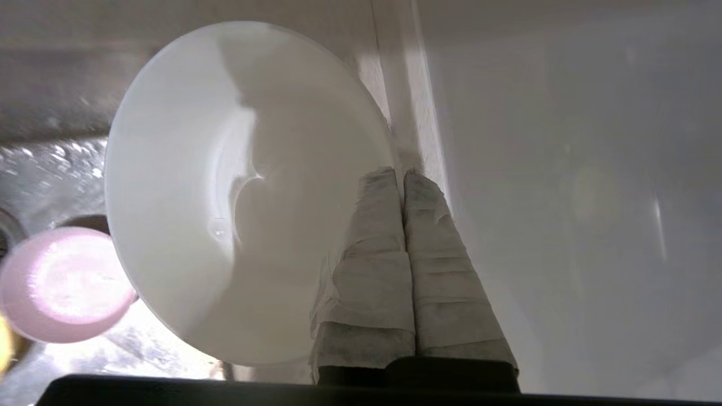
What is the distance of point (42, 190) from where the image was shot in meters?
0.414

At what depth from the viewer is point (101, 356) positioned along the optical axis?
1.335 ft

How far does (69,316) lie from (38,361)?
5.3 cm

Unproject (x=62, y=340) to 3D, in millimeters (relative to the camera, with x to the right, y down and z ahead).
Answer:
(-323, 148, 389)

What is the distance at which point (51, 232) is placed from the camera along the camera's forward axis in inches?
16.26

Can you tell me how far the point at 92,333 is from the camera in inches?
15.85

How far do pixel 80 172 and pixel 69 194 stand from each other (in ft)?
0.095

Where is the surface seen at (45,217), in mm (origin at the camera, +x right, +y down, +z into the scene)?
(-366, 17, 416)

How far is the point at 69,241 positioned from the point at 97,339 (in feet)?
0.380

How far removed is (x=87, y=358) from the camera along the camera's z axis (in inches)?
15.84

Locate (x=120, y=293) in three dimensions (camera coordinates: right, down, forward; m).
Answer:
(-0.279, 0.104, 0.417)

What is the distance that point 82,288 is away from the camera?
40.8cm

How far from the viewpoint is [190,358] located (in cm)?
42.7

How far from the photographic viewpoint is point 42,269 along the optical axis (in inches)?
15.87

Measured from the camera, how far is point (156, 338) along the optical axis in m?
0.420
